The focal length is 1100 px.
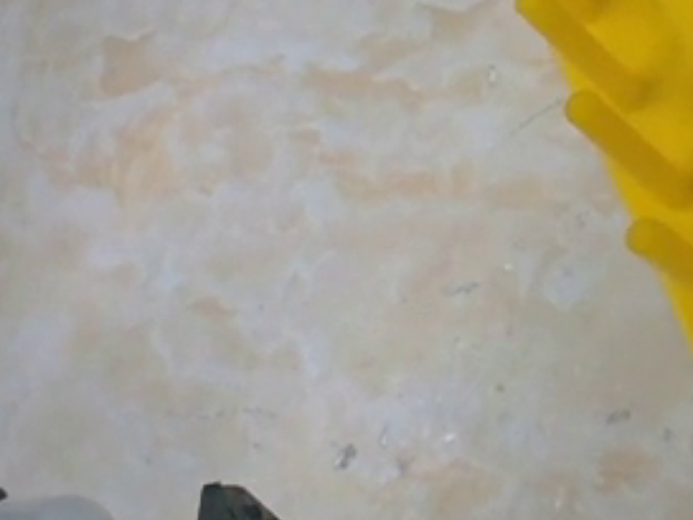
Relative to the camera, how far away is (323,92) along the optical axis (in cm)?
40.3

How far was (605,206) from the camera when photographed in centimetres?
33.8

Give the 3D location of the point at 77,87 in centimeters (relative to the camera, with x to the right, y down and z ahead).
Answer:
(-11.8, -7.6, 47.4)

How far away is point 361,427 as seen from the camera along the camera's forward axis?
0.359 m

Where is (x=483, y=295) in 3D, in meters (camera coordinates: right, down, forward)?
(0.039, 0.011, 0.350)

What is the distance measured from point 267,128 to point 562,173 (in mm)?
114

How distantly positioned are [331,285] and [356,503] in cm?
7.4

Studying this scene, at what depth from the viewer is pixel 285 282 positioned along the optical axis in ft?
1.278

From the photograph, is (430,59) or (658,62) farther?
(430,59)

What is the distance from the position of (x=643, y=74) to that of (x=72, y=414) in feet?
0.783

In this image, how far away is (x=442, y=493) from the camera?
33.9 cm

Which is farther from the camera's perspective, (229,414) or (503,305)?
(229,414)

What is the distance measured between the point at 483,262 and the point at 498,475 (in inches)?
2.57

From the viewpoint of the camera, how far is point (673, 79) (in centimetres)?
32.5

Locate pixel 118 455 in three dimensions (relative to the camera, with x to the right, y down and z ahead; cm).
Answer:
(-8.7, 7.4, 40.9)

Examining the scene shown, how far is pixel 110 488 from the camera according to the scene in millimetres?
406

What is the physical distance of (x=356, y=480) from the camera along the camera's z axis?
1.165ft

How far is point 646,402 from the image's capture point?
0.317 metres

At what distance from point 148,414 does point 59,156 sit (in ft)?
0.435
